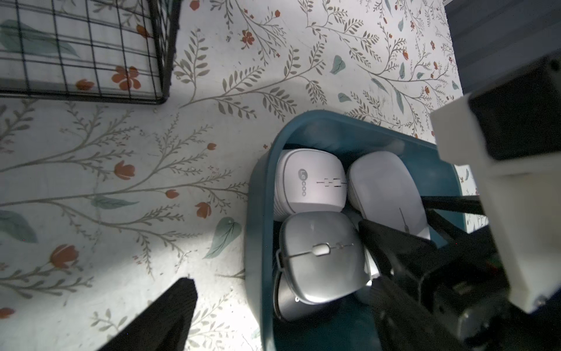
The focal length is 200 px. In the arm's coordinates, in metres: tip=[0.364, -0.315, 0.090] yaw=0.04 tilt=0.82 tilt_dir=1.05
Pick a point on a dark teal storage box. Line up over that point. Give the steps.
Dark teal storage box: at (326, 130)
Spot straight below the gripper: (273, 282)
Offset right in the image: about 0.053 m
Offset up in the image: about 0.092 m
Image right, in the arm's axes = (cos(yaw), sin(yaw)) = (cos(0.04), sin(0.04)) = (0.999, 0.040)
Image up, in the arm's axes = (-sin(yaw), cos(yaw)) = (-0.040, 0.999)
Move = offset right * image right + offset up * image up = 0.053 * (0.999, 0.040) + 0.092 * (-0.040, 0.999) = (0.049, 0.094) m
Target = tip + move = (0.364, -0.315) + (0.049, 0.094) = (0.413, -0.221) m
Distance to move = sqrt(0.049^2 + 0.094^2) = 0.106 m
Lined up already (within 0.02 m)? 0.106 >= 0.02, so no
